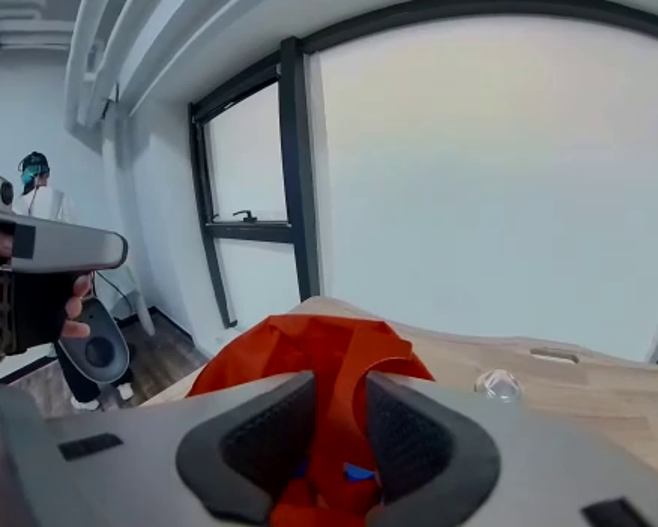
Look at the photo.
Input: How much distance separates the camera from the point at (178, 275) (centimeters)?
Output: roughly 147.5 centimeters
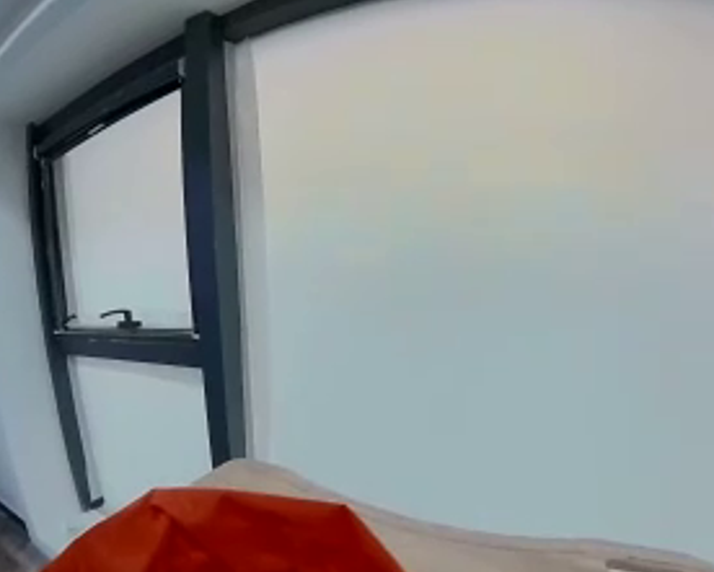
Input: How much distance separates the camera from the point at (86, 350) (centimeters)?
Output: roughly 122.4 centimeters
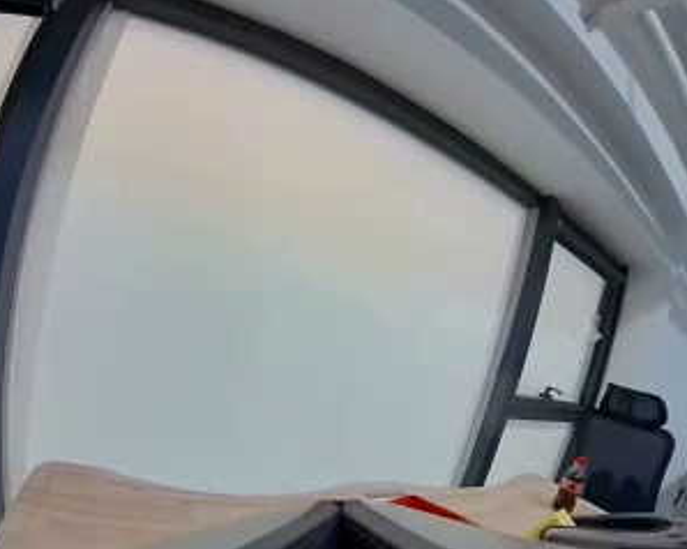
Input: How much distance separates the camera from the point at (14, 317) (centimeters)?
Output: roughly 63.3 centimeters
